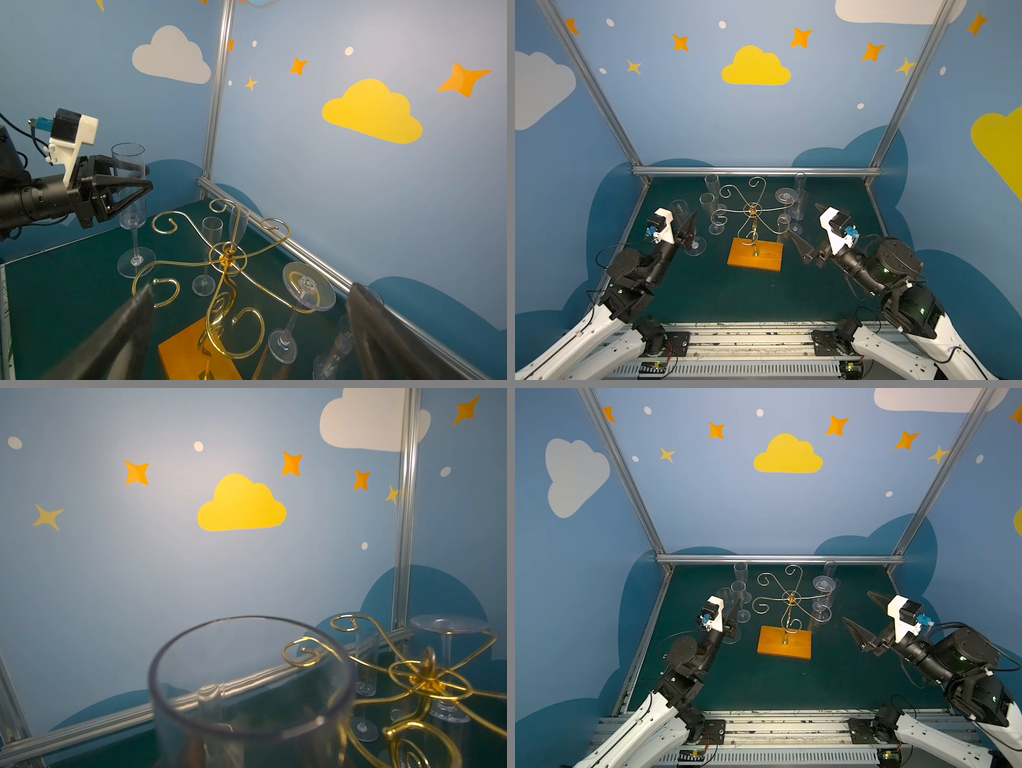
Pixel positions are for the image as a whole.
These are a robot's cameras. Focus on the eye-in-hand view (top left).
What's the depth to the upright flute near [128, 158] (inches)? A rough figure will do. 13 in.
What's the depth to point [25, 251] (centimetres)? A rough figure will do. 65 cm.
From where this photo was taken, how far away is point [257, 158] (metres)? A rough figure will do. 0.86 m.
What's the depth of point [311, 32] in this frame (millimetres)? 624 mm.
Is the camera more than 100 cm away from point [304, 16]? No.
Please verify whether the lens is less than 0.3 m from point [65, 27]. No.
